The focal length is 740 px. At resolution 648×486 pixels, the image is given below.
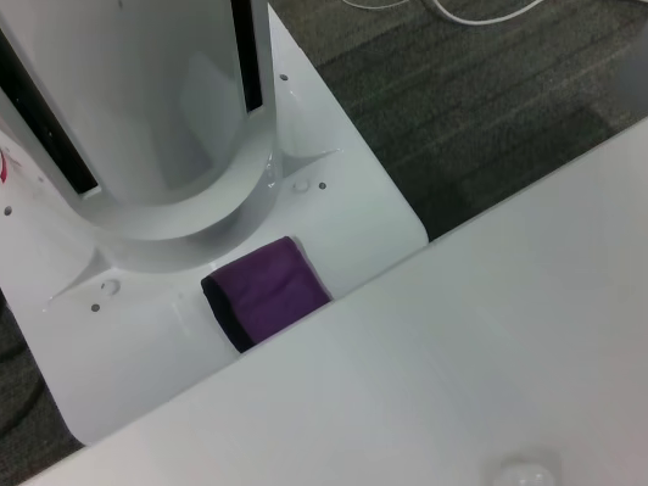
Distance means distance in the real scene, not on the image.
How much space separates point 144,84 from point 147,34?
46mm

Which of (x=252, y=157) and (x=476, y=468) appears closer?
(x=476, y=468)

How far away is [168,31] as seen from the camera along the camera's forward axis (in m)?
0.46

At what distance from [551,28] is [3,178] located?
0.86 metres

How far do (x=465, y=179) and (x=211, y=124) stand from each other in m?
0.58

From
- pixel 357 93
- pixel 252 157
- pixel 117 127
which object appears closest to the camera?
pixel 117 127

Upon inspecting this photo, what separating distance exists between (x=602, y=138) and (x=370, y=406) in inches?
40.12

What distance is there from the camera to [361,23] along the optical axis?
3.878 feet

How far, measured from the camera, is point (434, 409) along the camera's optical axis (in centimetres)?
20.7

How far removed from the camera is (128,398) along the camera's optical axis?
698mm

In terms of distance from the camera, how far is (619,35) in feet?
3.88

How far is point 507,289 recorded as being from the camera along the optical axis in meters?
0.22

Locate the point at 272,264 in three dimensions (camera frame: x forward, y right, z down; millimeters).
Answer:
(727, -51, 22)

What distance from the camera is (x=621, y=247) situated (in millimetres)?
225

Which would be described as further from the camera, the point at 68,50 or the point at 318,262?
the point at 318,262

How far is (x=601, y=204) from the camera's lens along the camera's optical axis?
9.06 inches

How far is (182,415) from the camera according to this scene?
206 mm

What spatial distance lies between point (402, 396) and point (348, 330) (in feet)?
0.08

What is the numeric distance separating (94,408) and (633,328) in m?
0.58

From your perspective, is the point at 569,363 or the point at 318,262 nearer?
the point at 569,363

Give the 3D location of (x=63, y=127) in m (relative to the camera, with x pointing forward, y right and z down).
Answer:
(0.501, -0.173, -0.077)

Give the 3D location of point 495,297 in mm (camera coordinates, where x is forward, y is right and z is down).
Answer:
(219, 51, 16)

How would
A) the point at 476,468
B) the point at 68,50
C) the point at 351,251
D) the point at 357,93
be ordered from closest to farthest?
the point at 476,468 → the point at 68,50 → the point at 351,251 → the point at 357,93
